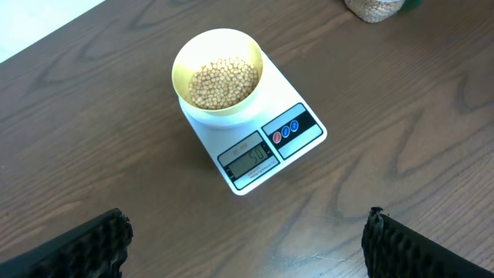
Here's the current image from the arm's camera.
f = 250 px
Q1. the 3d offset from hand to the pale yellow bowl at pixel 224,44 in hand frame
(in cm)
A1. left by 3.4 cm, up by 3.8 cm and forward by 29.5 cm

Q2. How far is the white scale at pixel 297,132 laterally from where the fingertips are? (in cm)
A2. right by 6.6 cm

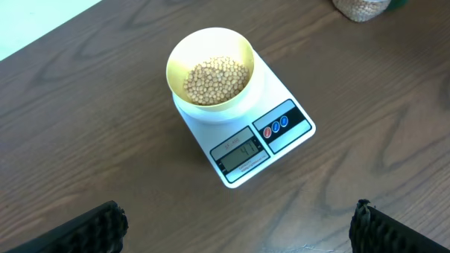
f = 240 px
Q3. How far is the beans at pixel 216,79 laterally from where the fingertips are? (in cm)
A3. left by 3.4 cm

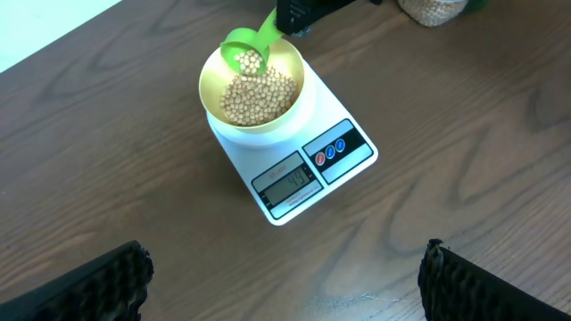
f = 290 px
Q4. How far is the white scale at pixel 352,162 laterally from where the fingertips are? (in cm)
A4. right by 7.6 cm

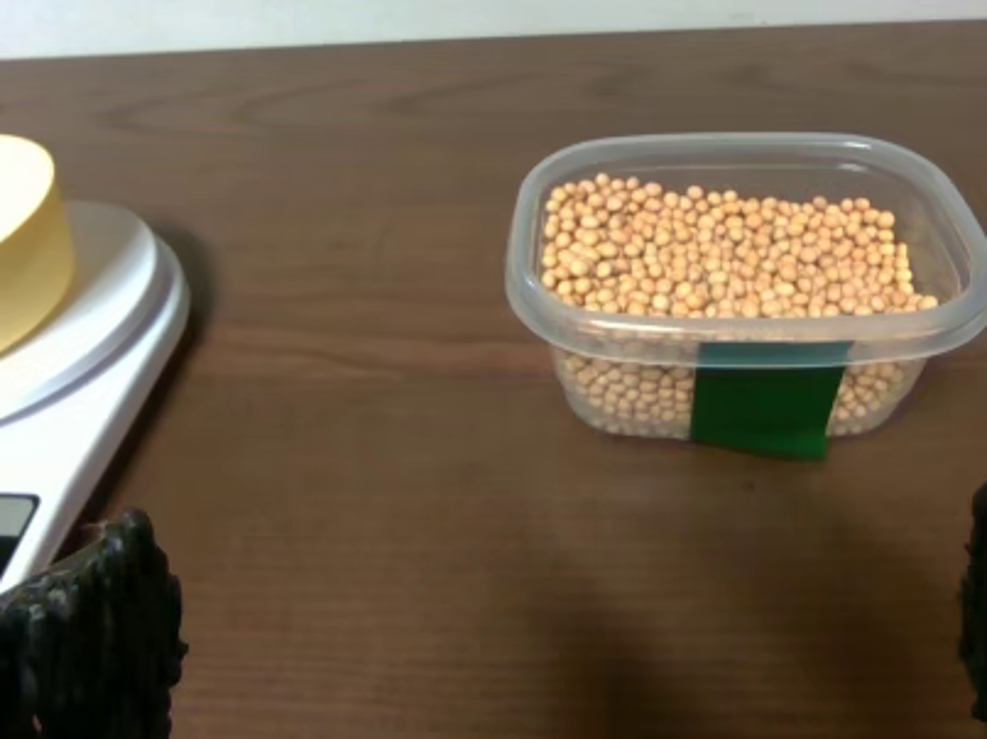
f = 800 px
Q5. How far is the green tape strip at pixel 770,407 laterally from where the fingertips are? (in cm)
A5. right by 7.3 cm

